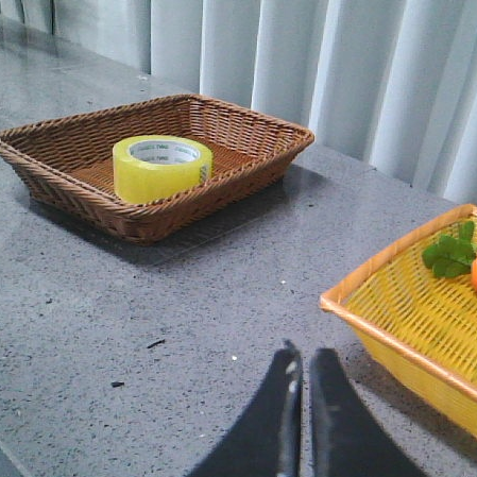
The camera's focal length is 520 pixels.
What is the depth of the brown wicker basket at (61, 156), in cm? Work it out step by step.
Actual size ≈ 33.9 cm
Edge pixels: (31, 195), (312, 139)
Apparent size = √((312 - 31)² + (195 - 139)²) = 287 px
Distance from the camera = focal length × actual size / apparent size = 520 × 33.9 / 287 = 61.4 cm
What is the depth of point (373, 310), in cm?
43.7
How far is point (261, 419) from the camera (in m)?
0.08
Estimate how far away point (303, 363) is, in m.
0.10
